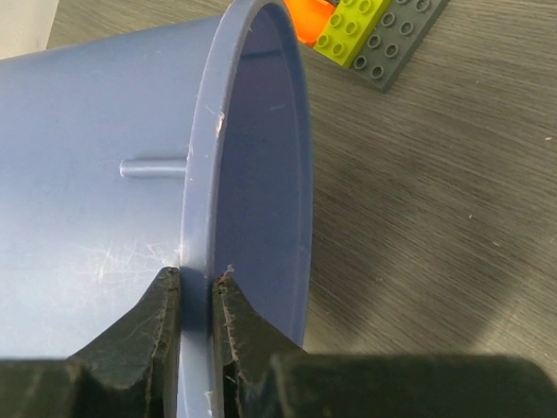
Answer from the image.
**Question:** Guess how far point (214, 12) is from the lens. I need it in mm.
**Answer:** About 452 mm.

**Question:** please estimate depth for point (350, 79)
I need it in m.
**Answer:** About 0.36 m.

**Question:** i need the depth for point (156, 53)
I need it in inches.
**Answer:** About 7 in.

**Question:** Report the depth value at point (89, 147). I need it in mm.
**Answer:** About 157 mm.

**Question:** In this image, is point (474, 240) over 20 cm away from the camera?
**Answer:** Yep.

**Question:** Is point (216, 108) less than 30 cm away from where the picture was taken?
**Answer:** Yep.

